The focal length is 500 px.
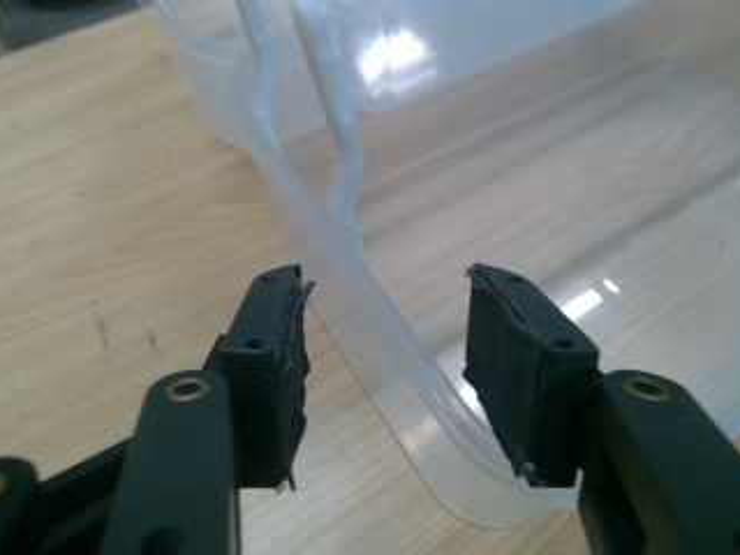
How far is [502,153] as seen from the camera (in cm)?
30.0

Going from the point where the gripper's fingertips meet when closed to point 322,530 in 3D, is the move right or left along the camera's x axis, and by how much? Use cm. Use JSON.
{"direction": "left", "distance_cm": 2.1}

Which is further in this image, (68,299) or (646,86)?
(646,86)

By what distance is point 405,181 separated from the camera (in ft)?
0.945

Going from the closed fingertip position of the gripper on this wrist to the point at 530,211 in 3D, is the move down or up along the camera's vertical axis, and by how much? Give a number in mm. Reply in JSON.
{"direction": "up", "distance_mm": 42}

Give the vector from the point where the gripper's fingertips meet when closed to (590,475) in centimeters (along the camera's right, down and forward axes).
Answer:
(2.9, 2.2, -4.0)

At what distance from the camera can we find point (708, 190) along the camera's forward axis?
0.928ft

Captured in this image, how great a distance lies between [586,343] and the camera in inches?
3.00

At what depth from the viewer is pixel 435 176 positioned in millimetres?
289

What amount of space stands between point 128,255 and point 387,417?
0.528 ft

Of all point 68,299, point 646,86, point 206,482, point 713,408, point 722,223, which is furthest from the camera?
point 646,86

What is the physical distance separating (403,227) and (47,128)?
0.247 m

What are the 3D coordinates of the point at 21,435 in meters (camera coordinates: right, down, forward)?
(-0.152, 0.069, 0.206)

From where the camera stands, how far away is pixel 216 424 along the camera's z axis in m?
0.061

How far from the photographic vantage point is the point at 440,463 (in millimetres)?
203

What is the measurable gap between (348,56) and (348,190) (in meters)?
0.126

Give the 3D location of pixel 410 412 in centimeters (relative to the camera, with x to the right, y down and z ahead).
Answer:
(1.7, 5.7, 21.4)

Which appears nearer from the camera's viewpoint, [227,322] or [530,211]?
[227,322]

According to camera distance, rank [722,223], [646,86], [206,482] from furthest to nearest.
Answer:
[646,86], [722,223], [206,482]

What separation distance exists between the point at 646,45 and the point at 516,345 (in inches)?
14.37

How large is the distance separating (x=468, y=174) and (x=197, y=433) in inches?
10.07

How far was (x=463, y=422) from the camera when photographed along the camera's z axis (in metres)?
0.212

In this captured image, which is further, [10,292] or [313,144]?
[313,144]

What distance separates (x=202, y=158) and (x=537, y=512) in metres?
0.255

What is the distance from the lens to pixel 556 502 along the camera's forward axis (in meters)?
0.195

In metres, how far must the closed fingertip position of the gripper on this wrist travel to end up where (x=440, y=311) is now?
0.132

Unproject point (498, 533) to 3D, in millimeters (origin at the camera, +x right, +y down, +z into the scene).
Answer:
(47, 95, 189)
